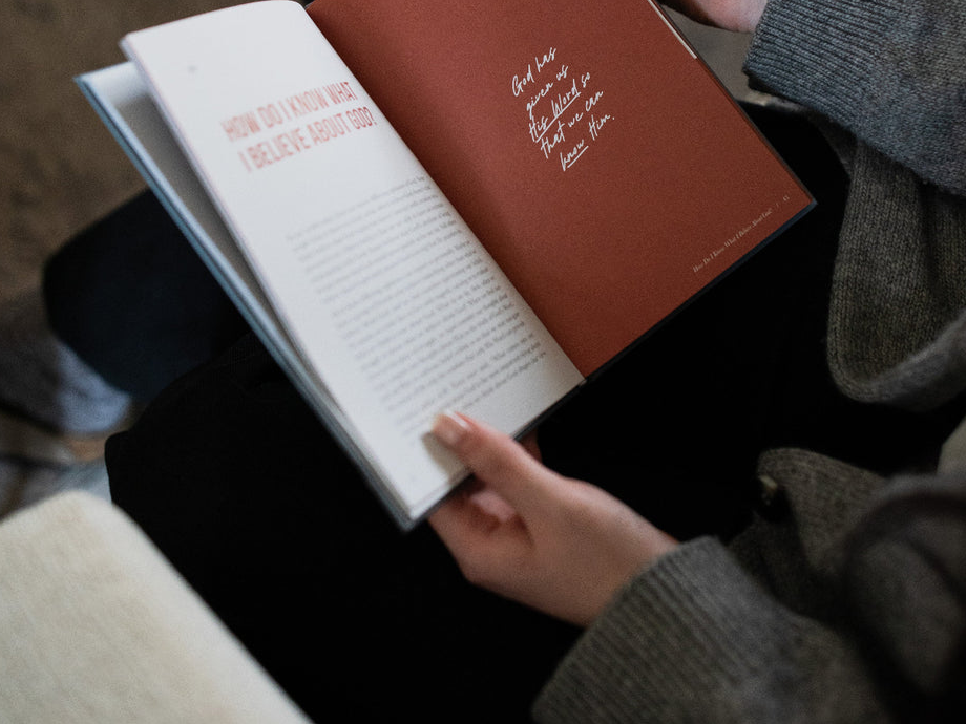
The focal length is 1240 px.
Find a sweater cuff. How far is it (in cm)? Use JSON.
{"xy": [828, 19], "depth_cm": 52.3}
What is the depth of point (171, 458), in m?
0.495
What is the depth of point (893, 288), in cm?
50.1
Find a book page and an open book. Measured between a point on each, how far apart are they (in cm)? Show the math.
Book page: pixel (351, 238), depth ≈ 46.5 cm
Open book: pixel (447, 172), depth ≈ 50.7 cm
Offset across the image ≈ 4.2 cm
Depth offset = 50.7 − 46.5 = 4.2 cm
Distance = √(offset across the image² + depth offset²) = √(4.2² + 4.2²) = 5.9 cm
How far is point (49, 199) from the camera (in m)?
0.863
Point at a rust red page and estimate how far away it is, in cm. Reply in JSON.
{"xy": [558, 112], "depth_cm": 50.6}
